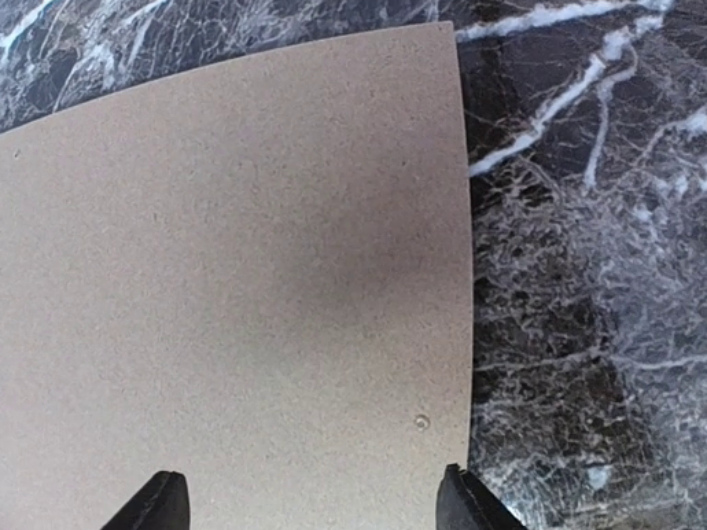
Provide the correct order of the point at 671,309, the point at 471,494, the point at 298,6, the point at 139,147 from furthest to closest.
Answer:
the point at 139,147
the point at 298,6
the point at 671,309
the point at 471,494

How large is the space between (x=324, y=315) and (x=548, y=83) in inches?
3.72

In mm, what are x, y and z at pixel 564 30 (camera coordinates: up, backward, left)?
(67, -116, -63)

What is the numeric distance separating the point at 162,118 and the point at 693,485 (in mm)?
218

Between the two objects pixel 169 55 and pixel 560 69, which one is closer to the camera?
pixel 560 69

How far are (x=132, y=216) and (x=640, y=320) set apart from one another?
6.77 inches

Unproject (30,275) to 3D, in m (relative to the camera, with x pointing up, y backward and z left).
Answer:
(-0.005, -0.181, 0.148)

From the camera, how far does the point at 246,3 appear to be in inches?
5.67

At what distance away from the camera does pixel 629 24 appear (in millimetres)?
110

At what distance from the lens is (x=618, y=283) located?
0.380 feet

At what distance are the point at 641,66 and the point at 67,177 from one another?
0.215m

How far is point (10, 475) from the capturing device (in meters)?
0.200

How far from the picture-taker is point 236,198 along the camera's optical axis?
0.148 m

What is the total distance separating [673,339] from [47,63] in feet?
0.886

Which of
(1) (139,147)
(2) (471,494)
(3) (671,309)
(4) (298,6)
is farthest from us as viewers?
(1) (139,147)

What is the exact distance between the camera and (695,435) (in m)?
0.109

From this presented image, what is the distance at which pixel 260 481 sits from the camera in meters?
0.149

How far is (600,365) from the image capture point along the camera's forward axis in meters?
0.118

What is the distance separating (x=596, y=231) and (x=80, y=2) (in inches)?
9.01

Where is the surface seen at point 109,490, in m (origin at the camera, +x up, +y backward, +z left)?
(-0.101, -0.172, 0.106)

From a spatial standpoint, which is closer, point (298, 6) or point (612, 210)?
point (612, 210)

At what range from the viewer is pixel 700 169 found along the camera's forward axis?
0.107m

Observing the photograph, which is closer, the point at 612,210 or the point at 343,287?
the point at 612,210
